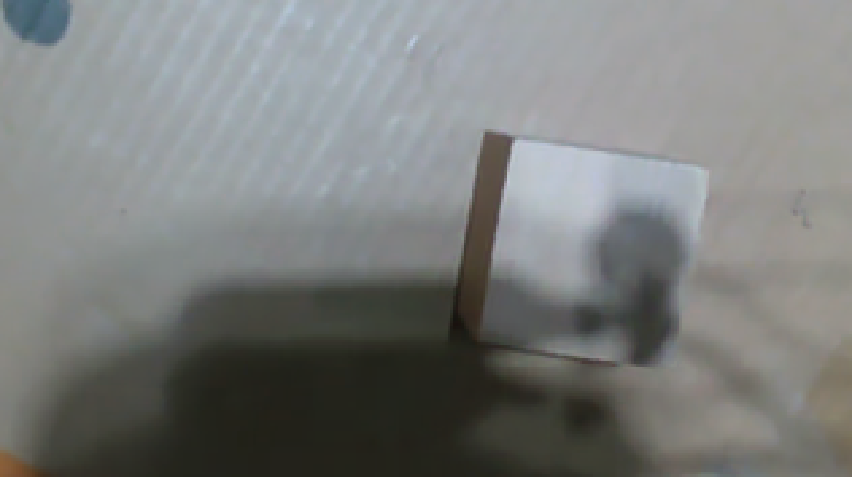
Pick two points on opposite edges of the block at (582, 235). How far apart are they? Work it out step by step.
Real size ≈ 6.0 cm
Endpoints: (563, 357), (597, 149)
Size in pixels = √((597 - 563)² + (357 - 149)²) = 211 px
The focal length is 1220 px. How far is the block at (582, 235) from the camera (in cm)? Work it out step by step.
Depth = focal length · real size / size in pixels = 1220 · 6.0 / 211 = 34.7 cm
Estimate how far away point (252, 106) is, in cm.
39.4
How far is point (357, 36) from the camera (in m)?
0.392
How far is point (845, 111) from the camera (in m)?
0.409
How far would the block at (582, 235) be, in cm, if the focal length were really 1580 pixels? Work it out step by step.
Depth = focal length · real size / size in pixels = 1580 · 6.0 / 211 = 44.9 cm
